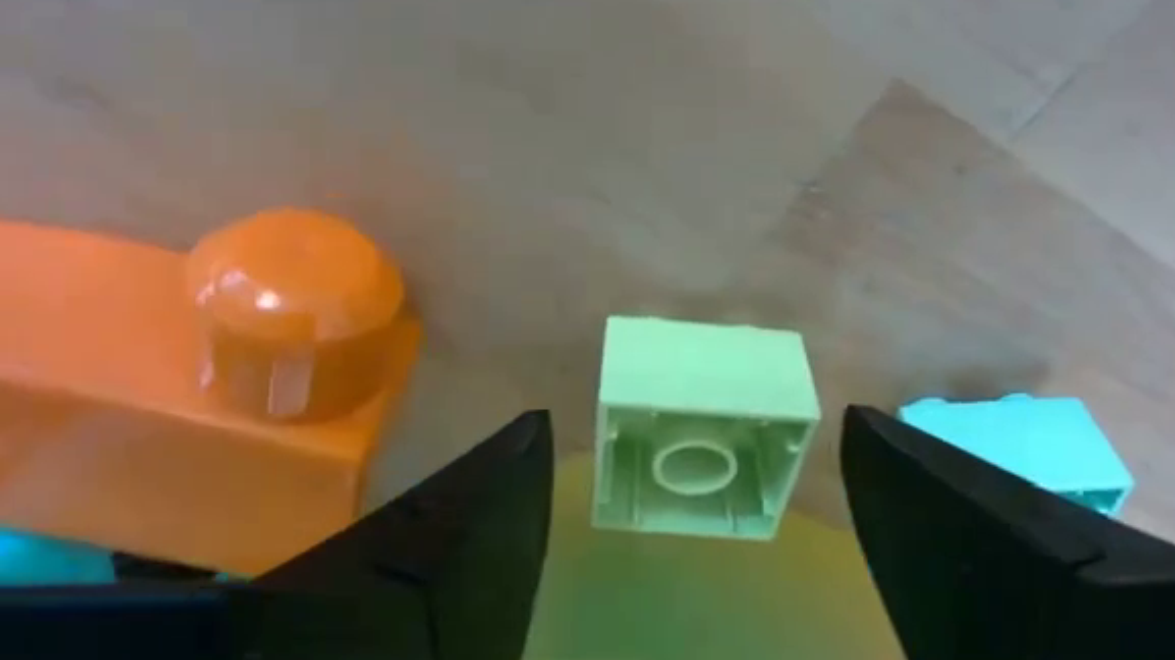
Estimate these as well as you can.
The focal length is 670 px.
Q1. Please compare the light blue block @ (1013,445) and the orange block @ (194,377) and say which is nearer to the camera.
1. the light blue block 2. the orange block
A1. 2

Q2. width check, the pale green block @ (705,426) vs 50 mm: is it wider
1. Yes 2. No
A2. 2

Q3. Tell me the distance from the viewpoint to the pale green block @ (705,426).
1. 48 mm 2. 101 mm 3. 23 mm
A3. 2

